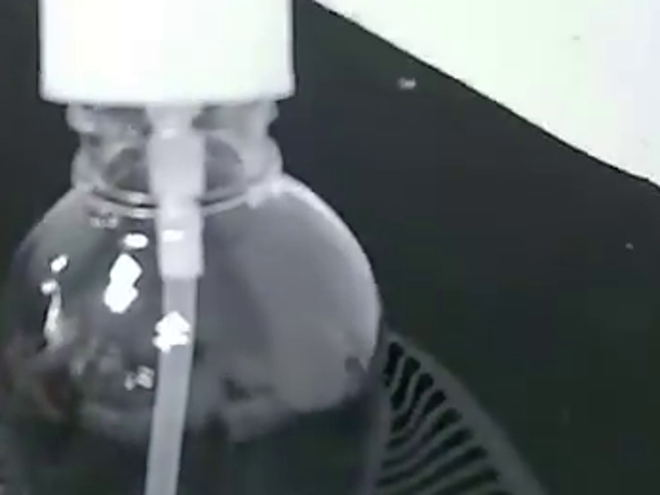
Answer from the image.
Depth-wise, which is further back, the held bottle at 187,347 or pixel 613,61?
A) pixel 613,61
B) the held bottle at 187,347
A

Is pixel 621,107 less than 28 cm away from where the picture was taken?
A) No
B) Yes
A

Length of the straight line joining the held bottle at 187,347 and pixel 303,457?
1.8 cm.

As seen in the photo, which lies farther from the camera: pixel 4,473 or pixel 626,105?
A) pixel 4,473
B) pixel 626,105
B

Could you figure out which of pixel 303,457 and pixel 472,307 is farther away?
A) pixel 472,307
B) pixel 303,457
A

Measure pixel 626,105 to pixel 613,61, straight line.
1.8 cm.

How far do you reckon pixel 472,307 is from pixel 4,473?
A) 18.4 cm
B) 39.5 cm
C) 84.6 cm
A

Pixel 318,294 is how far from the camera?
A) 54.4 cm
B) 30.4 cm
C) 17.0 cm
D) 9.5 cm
D

